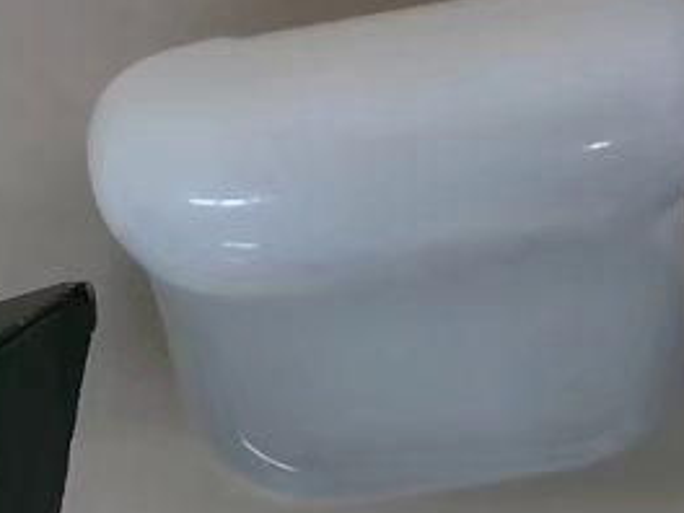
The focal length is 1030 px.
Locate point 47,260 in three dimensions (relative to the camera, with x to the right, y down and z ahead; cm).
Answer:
(-2.9, 0.0, 10.1)

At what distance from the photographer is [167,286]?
0.09 metres

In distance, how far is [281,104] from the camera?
77 mm

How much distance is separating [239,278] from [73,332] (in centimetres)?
2.2

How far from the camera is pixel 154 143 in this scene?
0.08m

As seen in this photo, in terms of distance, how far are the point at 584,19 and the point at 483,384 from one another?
0.04 metres

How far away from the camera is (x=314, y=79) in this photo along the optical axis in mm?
77

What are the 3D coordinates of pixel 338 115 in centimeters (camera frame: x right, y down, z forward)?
(0.0, -1.0, 7.6)

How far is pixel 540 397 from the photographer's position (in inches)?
3.75

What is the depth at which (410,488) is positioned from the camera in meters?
0.10

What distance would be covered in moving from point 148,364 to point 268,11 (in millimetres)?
37

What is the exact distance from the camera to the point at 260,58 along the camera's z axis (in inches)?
3.14

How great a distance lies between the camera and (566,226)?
81mm

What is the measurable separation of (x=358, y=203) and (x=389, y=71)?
0.01m
